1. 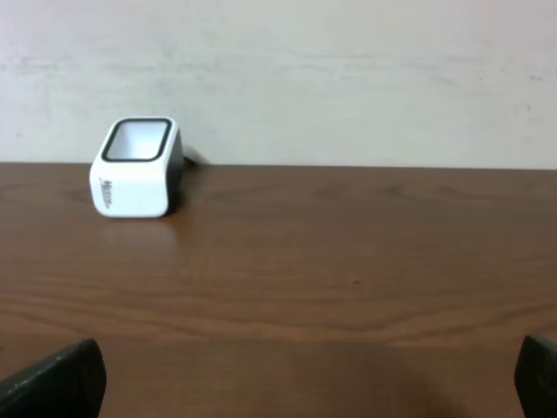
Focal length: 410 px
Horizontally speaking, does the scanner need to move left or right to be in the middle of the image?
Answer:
Right
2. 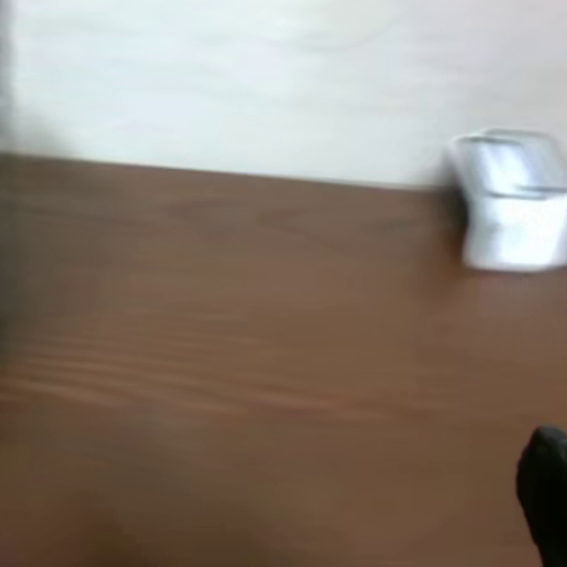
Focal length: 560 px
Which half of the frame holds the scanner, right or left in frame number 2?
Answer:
Right
